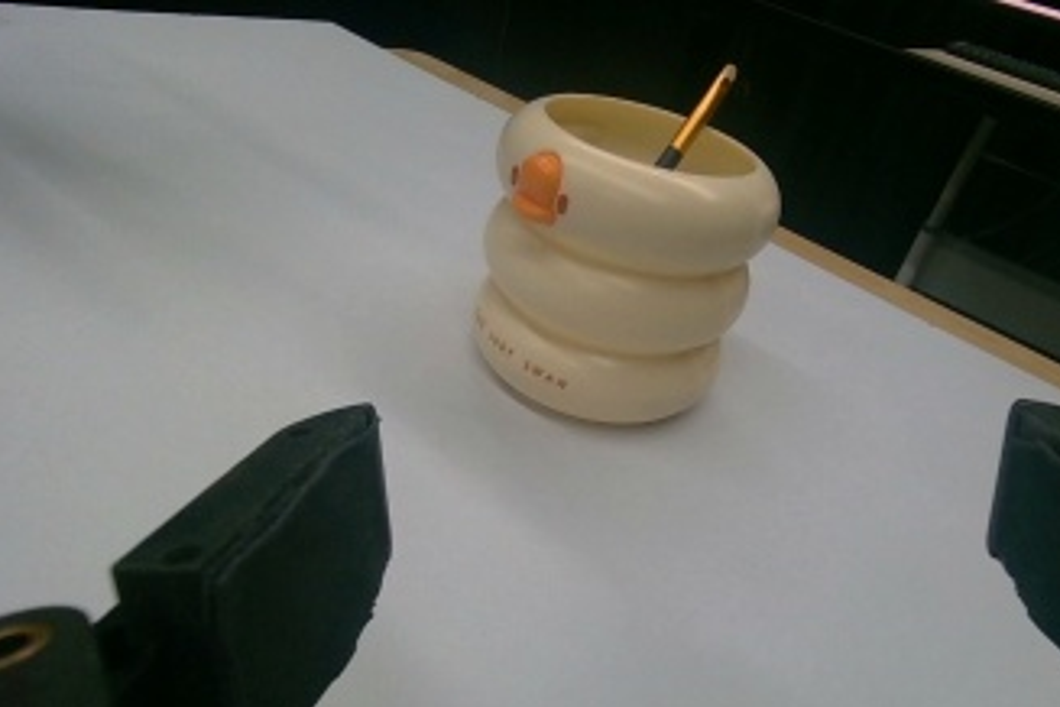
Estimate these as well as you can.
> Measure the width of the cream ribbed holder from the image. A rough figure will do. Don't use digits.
Ninety-four millimetres.
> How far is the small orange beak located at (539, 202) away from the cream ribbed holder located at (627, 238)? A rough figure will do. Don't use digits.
Thirty millimetres.
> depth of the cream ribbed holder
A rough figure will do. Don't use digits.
Two hundred twenty-one millimetres.
